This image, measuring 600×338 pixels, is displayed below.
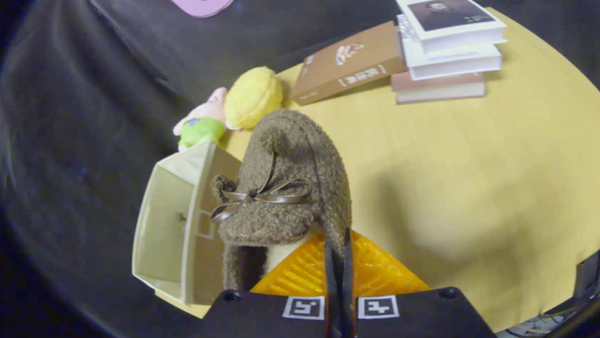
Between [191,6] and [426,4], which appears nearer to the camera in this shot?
[426,4]

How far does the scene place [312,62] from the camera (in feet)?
1.727

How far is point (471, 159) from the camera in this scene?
279 millimetres

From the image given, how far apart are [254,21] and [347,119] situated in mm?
572

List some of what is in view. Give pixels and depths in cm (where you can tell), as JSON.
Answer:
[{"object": "brown book", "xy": [347, 64], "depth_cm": 42.4}, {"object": "storage box", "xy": [175, 228], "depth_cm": 42.8}, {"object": "dark ribbon bow", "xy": [264, 194]}, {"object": "brown fuzzy shoe", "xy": [293, 177]}]

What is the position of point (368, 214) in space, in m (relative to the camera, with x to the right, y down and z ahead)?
(0.101, 0.080, 0.339)

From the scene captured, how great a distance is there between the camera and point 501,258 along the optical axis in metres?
0.197

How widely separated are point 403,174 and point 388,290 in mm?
283

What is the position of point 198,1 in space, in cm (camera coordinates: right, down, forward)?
(-40.4, -64.4, 56.8)

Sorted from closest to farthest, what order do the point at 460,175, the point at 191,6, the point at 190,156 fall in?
the point at 460,175 < the point at 190,156 < the point at 191,6

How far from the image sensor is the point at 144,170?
79.8 cm

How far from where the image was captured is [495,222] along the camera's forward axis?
223mm

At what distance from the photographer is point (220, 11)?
24.10 inches

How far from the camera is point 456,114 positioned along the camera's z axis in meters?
0.317

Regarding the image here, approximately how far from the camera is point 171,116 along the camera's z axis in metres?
0.941

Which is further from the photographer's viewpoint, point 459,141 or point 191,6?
point 191,6

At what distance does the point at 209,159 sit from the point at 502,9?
37.75 inches

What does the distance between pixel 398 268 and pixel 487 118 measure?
1.129 feet
